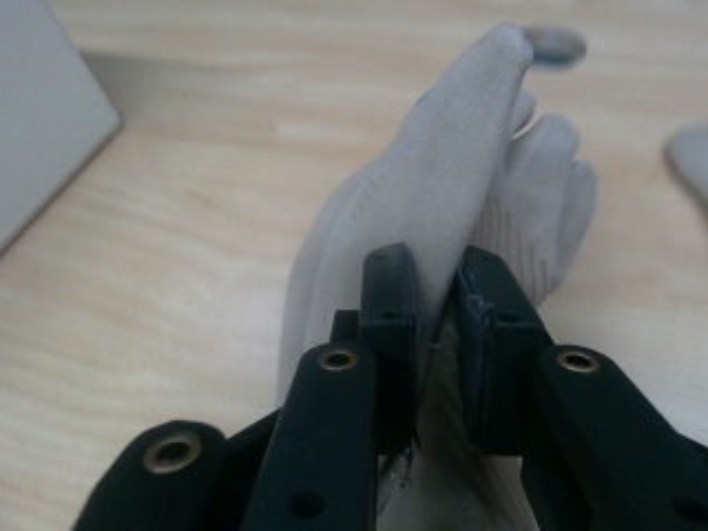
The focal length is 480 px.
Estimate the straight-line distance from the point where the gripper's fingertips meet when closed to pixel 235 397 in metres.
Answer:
0.105

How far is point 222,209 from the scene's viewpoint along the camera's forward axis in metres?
0.247

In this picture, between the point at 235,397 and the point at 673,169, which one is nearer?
the point at 235,397

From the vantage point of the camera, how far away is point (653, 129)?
23.8cm

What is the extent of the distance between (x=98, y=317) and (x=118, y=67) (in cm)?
21.2

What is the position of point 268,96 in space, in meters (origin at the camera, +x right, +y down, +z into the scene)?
(-0.052, -0.105, 0.300)

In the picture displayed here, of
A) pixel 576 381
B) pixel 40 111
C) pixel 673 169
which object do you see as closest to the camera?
pixel 576 381

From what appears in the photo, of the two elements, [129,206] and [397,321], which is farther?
[129,206]

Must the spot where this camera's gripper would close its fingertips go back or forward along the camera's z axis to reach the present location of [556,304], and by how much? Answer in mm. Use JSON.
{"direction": "forward", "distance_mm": 77}

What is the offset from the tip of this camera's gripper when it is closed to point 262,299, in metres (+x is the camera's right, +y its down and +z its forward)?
(-0.055, 0.008, 0.099)

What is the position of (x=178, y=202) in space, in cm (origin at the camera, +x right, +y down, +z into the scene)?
(-9.1, -3.3, 25.4)

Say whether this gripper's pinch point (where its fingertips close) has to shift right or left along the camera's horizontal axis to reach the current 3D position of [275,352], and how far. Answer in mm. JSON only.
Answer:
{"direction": "left", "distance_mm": 47}

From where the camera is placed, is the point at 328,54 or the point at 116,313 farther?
the point at 328,54

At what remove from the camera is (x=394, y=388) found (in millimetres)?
75

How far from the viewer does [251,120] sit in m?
0.287

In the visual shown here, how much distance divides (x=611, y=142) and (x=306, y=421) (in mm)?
239

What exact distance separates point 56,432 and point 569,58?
1.059 feet

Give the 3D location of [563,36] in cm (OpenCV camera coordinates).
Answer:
(13.4, -14.6, 29.8)

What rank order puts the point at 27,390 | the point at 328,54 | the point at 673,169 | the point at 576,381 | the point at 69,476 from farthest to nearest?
the point at 328,54 > the point at 673,169 > the point at 27,390 > the point at 69,476 > the point at 576,381

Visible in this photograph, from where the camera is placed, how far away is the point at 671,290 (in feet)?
0.603

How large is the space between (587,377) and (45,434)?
20.0cm

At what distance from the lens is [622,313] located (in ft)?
0.596

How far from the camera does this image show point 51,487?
0.176 m

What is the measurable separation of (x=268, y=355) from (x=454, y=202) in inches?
4.84

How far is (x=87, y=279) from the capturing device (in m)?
0.231

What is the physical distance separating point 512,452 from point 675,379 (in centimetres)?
12.9

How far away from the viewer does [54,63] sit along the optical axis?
25.2cm
